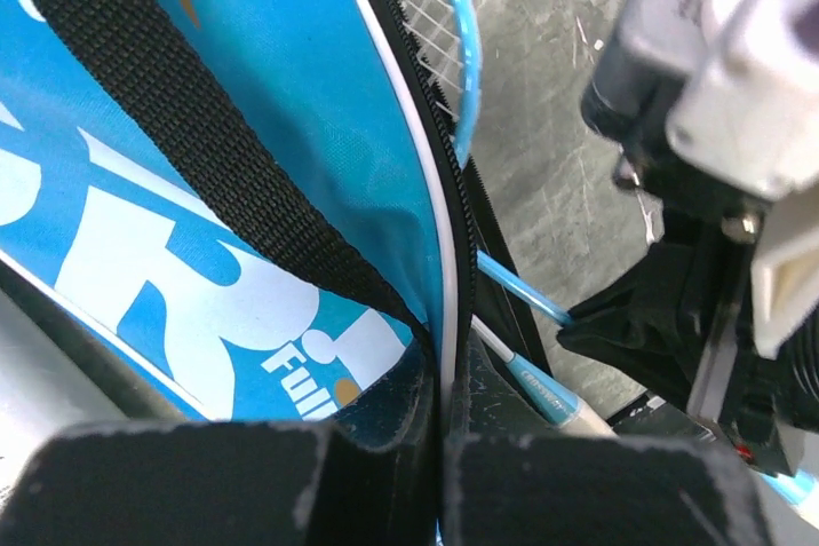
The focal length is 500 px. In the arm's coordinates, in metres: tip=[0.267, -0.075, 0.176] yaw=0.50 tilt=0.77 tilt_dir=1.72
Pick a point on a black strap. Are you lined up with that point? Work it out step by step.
Black strap: at (120, 37)
Going straight down, the gripper lands at: (380, 259)
Error right in the image ≈ -0.075 m
Error up in the image ≈ 0.074 m
Image right, in the arm's axes = (cos(yaw), sin(yaw)) = (cos(0.50), sin(0.50)) = (0.878, 0.479)
Image up, in the arm's axes = (-sin(yaw), cos(yaw)) = (-0.479, 0.878)
Move = error right * image right + error up * image up = -0.075 * (0.878, 0.479) + 0.074 * (-0.479, 0.878) = (-0.101, 0.029) m
New position = tip + move = (0.267, -0.075) + (-0.101, 0.029) = (0.166, -0.046) m
Distance to move = sqrt((-0.101)^2 + 0.029^2) = 0.105 m
Lined up (within 0.02 m)? 0.105 >= 0.02, so no
